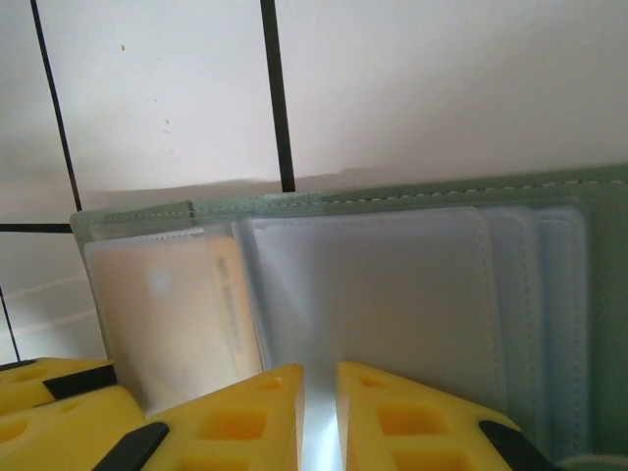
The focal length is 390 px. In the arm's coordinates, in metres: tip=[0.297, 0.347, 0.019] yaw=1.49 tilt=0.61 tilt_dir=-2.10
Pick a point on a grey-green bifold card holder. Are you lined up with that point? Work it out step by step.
Grey-green bifold card holder: pixel (481, 289)
Where the gripper would land if it went straight down: (322, 382)
Error right in the image ≈ 0.034 m
Error up in the image ≈ 0.029 m
Image right, in the arm's axes = (cos(yaw), sin(yaw)) = (cos(1.49), sin(1.49)) = (0.081, 0.997)
Image up, in the arm's axes = (-sin(yaw), cos(yaw)) = (-0.997, 0.081)
Move = error right × image right + error up × image up = 0.034 × (0.081, 0.997) + 0.029 × (-0.997, 0.081) = (-0.026, 0.036) m
Target = tip + move = (0.297, 0.347) + (-0.026, 0.036) = (0.271, 0.383) m
Distance to move = √((-0.026)² + 0.036²) = 0.044 m
Lined up (within 0.02 m)? 0.044 ≥ 0.02, so no
